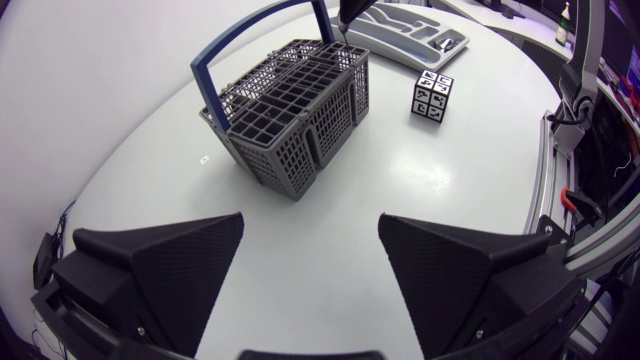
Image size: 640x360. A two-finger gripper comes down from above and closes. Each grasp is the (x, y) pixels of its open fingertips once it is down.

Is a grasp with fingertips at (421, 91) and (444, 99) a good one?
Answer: No

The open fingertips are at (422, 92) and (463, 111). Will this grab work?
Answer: No

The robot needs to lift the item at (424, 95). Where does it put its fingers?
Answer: [[411, 88], [453, 103]]

